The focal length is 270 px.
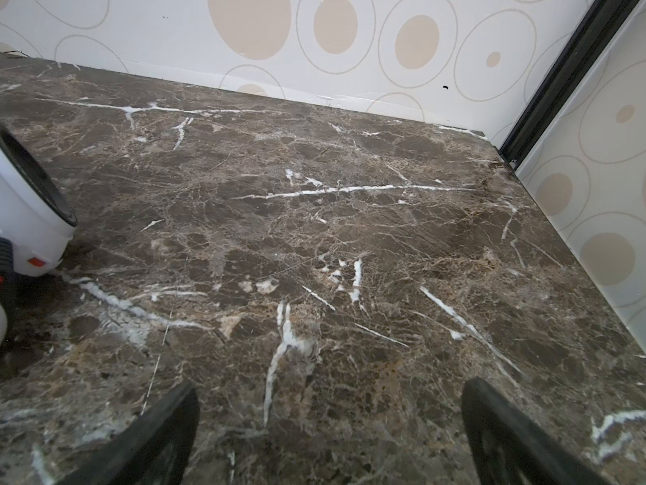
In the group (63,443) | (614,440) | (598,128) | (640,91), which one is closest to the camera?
(63,443)

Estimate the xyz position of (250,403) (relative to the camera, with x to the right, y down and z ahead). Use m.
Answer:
(-0.041, 0.085, 0.156)

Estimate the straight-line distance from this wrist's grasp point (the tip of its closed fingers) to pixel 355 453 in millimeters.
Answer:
79

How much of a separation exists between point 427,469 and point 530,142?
0.461m

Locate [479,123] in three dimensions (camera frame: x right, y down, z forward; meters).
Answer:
(0.254, -0.181, 0.430)

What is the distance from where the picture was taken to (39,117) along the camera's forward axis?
0.298 m

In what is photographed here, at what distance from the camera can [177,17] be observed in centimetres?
35.5

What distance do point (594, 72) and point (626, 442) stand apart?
40.4cm

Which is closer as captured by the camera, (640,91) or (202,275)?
(202,275)

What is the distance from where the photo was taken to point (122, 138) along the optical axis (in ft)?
0.969

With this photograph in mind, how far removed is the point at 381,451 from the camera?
0.149 metres

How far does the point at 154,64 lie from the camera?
391mm

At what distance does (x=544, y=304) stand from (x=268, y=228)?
0.806 feet

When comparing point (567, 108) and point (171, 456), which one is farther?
point (567, 108)

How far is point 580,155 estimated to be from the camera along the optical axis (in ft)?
1.145

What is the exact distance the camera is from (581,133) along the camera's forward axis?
350 mm

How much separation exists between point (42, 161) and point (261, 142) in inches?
7.93

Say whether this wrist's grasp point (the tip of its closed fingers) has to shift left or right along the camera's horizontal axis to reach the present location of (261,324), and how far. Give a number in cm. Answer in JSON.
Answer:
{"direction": "left", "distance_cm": 4.3}

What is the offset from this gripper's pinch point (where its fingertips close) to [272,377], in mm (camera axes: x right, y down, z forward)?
(-32, 27, 71)

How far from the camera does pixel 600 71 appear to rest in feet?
1.096

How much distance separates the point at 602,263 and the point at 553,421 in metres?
0.247

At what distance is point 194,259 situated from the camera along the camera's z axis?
21.1cm

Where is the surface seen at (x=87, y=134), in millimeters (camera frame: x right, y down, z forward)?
(-247, -106, 291)

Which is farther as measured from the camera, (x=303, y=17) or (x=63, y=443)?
(x=303, y=17)

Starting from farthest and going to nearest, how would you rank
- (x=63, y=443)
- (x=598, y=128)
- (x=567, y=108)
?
(x=567, y=108) > (x=598, y=128) > (x=63, y=443)

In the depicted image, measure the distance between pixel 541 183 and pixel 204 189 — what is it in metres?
0.469

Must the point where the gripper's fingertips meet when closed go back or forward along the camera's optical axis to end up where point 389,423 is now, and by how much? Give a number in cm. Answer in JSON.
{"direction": "forward", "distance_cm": 6.3}
